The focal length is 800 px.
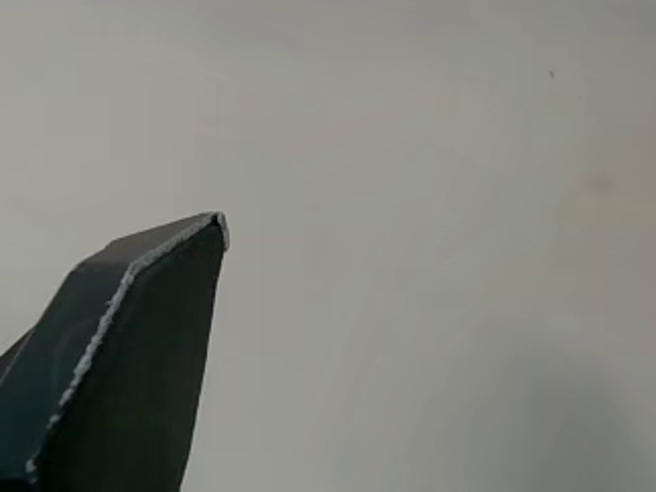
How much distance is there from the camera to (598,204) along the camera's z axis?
169mm

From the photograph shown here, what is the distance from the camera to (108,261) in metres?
0.081

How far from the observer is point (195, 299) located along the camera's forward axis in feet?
0.309

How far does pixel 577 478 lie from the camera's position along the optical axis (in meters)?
0.131

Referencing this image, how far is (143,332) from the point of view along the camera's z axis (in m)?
0.077

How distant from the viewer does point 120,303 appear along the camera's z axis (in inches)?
2.92

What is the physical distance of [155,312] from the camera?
8.0 centimetres
